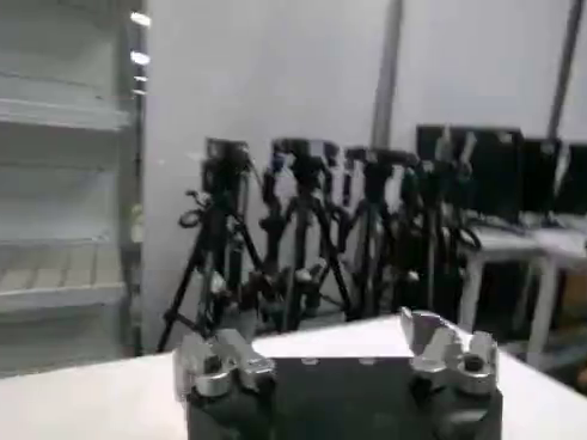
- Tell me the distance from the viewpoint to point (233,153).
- Point (233,153) lies at roughly 0.96 meters from the camera.
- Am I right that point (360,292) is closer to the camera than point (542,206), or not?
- Yes
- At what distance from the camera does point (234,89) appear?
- The depth of point (234,89) is 1.48 meters.
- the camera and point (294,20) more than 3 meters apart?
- No
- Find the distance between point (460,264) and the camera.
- Point (460,264) appears at a camera distance of 1.43 meters.
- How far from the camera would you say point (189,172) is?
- Point (189,172) lies at roughly 1.43 meters from the camera.
